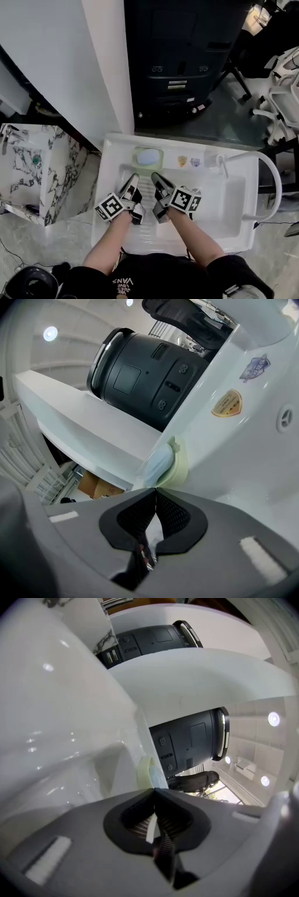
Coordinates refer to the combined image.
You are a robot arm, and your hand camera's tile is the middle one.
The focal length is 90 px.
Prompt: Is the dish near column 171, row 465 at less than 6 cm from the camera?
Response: No.

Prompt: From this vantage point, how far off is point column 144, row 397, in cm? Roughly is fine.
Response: It's 44 cm away.

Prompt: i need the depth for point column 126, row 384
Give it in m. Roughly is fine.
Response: It's roughly 0.42 m from the lens.

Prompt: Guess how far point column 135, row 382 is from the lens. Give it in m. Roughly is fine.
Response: The depth is 0.41 m.

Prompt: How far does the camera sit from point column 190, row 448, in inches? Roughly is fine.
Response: Depth: 4 in.

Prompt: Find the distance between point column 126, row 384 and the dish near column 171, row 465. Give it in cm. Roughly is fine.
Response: Best guess: 51 cm.

